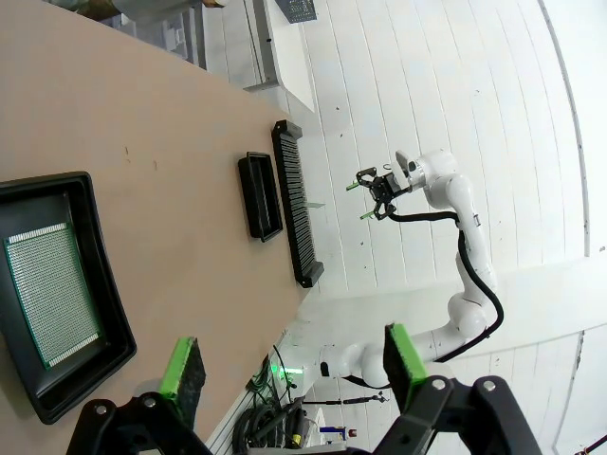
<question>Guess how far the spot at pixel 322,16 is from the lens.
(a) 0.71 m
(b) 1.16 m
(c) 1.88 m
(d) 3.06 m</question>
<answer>(c) 1.88 m</answer>
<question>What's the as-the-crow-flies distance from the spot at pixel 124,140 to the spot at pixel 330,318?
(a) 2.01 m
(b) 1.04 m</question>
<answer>(a) 2.01 m</answer>
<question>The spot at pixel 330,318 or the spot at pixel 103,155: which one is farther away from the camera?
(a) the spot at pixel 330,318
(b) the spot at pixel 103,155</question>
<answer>(a) the spot at pixel 330,318</answer>
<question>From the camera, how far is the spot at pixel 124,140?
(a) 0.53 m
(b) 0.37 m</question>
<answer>(b) 0.37 m</answer>
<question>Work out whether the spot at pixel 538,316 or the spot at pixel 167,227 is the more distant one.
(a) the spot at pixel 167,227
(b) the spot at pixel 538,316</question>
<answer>(b) the spot at pixel 538,316</answer>
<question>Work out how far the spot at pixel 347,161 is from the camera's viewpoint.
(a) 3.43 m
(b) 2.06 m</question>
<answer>(b) 2.06 m</answer>
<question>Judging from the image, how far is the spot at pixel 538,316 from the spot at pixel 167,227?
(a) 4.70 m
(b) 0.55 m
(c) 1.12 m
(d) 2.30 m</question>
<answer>(d) 2.30 m</answer>
